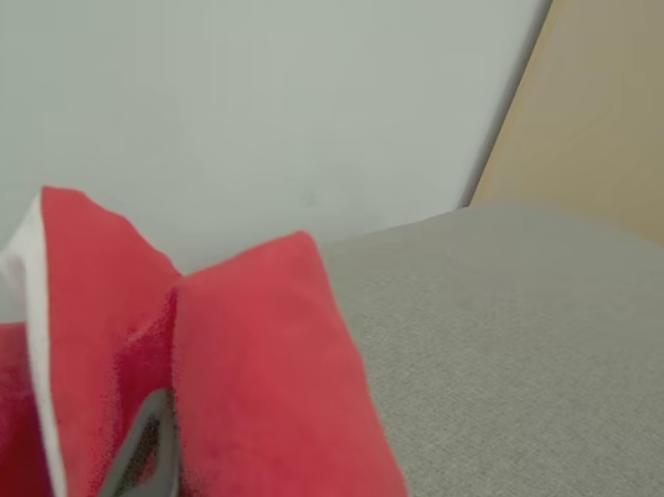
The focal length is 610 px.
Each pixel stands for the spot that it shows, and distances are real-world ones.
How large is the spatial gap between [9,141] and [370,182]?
52.6 centimetres

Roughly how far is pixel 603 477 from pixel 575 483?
0.057ft

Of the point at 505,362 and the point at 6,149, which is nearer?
the point at 505,362

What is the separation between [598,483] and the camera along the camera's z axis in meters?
0.287

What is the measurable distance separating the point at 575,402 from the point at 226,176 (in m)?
0.473

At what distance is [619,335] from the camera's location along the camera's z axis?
0.434 metres

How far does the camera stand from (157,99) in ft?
1.978

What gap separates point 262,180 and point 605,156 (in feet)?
1.647

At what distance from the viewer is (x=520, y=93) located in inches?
40.88

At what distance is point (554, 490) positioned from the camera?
27.4 centimetres

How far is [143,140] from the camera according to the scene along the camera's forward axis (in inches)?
23.96

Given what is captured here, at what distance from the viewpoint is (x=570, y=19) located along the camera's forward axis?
0.965 m

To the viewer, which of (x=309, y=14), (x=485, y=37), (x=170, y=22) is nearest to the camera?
(x=170, y=22)

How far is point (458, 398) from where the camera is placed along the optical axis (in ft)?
1.073

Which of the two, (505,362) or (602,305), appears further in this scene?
(602,305)

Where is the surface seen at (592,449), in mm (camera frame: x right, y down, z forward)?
(125, 98, 309)

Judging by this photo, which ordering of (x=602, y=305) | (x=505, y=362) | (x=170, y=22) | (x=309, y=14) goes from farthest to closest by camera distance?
(x=309, y=14) → (x=170, y=22) → (x=602, y=305) → (x=505, y=362)

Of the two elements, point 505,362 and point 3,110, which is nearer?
point 505,362

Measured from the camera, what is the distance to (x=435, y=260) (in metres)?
0.499

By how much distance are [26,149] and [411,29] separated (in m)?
0.510

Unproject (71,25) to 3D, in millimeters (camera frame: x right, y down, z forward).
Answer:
(-216, -187, 510)

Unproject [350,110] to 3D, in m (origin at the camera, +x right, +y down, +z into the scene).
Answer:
(0.017, -0.168, 0.820)
